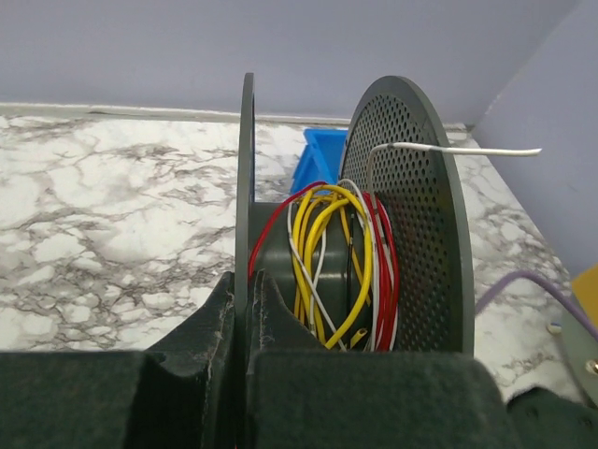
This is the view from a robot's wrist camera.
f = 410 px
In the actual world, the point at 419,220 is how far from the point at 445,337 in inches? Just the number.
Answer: 1.7
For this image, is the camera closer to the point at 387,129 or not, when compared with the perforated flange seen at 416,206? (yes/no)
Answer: no
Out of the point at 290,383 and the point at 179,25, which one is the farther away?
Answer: point at 179,25
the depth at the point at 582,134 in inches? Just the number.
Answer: 30.8
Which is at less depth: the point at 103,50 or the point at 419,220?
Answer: point at 419,220
